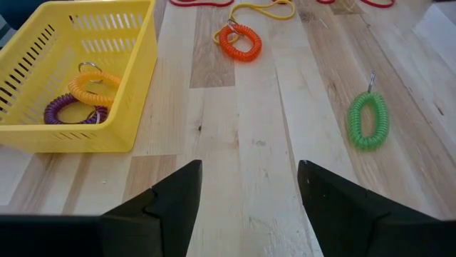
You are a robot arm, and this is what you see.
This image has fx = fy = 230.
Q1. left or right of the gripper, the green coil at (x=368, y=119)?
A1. That's right.

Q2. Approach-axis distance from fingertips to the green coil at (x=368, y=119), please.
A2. Still 9.8 centimeters.

